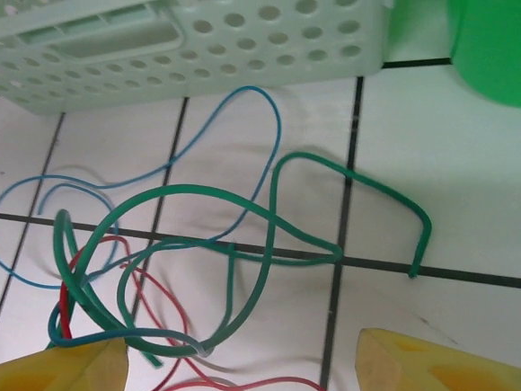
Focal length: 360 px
To bring the tool in line with the pale green basket at (216,35), nudge it left.
Aligning the fingers with the pale green basket at (216,35), as seen in the wrist camera, takes a vertical move of three inches up.
The forward distance from the fingertips along the gripper's pointing direction to the pale green basket at (216,35) is four inches.
